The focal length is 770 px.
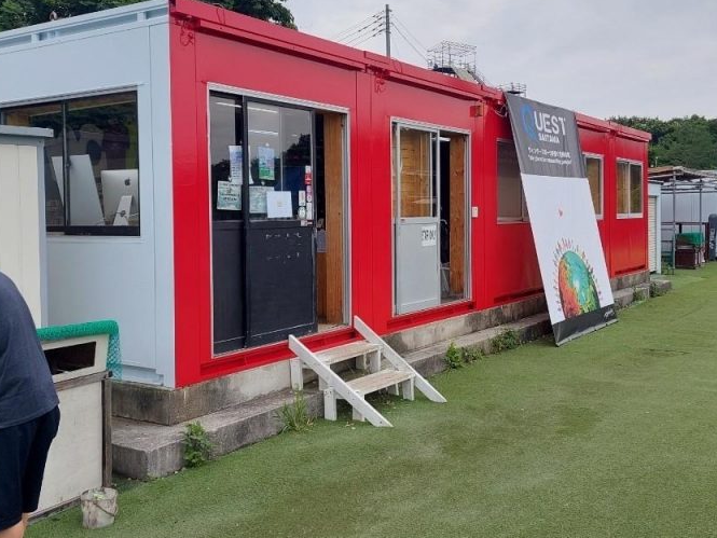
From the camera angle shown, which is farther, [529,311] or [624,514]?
[529,311]

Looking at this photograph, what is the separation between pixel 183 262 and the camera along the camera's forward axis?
5.05 metres

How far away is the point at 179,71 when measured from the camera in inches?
194

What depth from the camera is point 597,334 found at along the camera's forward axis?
936 centimetres

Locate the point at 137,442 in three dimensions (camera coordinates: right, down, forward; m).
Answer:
(-1.31, 1.03, 4.70)

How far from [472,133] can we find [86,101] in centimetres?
441

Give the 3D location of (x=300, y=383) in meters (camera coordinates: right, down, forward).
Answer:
(-0.44, 0.86, 5.93)

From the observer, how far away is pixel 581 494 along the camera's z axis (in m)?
4.27

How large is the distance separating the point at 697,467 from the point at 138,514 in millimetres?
3225

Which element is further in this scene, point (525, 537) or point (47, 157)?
point (47, 157)

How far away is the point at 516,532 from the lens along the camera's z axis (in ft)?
12.5

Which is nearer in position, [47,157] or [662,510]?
[662,510]

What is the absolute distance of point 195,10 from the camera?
4946 mm

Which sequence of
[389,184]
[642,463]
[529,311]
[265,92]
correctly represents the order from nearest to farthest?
[642,463] < [265,92] < [389,184] < [529,311]

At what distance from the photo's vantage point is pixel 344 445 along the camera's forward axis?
5.14 meters

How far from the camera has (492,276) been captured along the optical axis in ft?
28.9

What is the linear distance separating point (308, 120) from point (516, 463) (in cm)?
305

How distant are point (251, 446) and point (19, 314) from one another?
239cm

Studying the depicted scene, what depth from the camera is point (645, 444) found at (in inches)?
202

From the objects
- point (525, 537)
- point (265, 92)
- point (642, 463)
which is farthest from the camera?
point (265, 92)

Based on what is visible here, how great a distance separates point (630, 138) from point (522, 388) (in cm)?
789

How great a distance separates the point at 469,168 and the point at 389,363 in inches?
107

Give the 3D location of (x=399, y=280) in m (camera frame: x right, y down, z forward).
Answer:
(0.39, 0.11, 7.34)
